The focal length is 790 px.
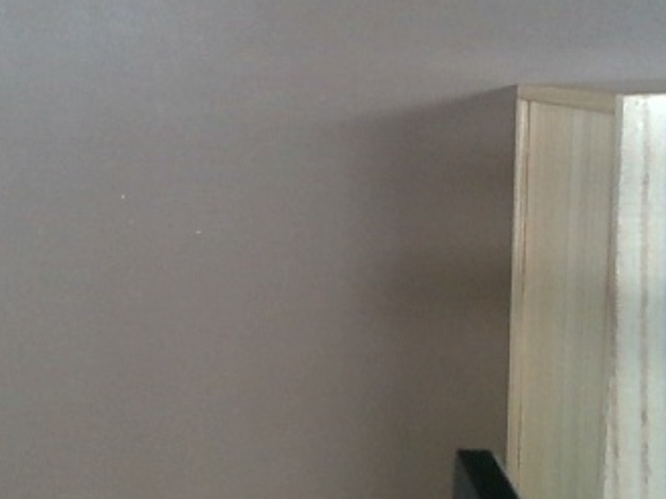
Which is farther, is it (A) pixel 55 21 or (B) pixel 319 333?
(B) pixel 319 333

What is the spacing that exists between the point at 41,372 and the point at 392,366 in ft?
0.956

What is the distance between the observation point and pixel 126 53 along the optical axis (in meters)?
0.591

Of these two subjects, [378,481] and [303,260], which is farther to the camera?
[378,481]

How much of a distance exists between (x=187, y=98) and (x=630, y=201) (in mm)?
338

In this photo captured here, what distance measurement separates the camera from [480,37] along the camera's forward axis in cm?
59.6

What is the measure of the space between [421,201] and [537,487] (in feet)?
0.747

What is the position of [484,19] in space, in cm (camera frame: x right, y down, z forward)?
(11.4, -17.4, 59.3)

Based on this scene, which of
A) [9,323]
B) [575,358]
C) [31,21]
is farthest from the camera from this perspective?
[9,323]

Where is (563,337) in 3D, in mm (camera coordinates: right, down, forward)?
(146, 56, 519)

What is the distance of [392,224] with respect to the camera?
62.7cm

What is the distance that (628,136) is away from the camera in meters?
0.404

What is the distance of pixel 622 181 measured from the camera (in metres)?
0.409

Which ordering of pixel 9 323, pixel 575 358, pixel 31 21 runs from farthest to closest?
pixel 9 323 → pixel 31 21 → pixel 575 358

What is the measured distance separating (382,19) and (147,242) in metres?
0.254

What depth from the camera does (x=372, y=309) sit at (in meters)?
0.642

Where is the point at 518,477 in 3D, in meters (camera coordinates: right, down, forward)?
(0.149, 0.183, 0.660)

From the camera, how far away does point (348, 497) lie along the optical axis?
2.226ft

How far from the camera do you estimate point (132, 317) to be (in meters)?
0.639

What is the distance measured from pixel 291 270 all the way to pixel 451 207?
0.136m

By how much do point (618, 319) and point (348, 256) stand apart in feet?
0.820

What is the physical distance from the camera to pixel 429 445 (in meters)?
0.670

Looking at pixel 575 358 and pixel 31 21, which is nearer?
pixel 575 358
